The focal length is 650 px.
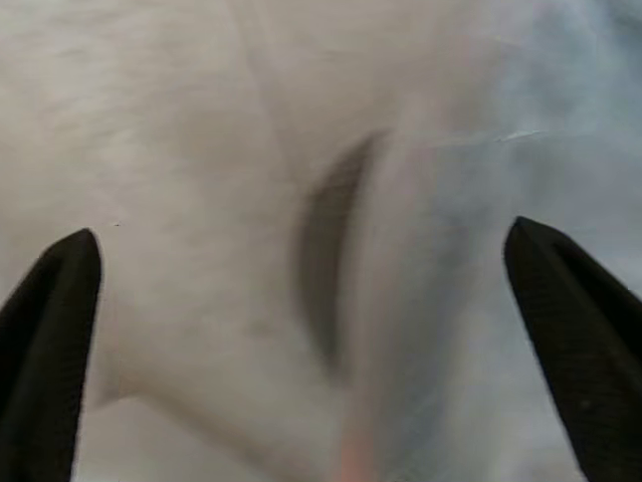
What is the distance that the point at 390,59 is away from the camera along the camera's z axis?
458 millimetres

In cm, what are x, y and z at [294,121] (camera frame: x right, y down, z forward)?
(-2.1, -8.0, 44.9)

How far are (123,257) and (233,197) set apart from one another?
8.4cm

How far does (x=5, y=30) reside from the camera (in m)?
0.405

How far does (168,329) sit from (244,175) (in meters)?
0.116

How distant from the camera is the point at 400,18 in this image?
1.505 ft

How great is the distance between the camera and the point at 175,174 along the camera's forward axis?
43.6 cm

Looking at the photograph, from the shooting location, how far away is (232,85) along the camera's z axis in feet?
1.440

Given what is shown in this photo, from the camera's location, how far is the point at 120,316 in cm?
42.5

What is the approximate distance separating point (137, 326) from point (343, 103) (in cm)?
20.6

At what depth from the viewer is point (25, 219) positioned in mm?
408

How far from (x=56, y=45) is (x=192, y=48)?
89 mm

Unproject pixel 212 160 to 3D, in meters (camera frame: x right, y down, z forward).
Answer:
(-0.075, -0.054, 0.440)

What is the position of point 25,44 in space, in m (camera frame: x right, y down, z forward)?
(-0.193, -0.128, 0.409)

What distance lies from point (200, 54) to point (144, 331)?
188 millimetres

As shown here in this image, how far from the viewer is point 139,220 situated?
431mm

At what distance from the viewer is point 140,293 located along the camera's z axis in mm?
429

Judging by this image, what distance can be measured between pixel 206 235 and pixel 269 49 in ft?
0.432
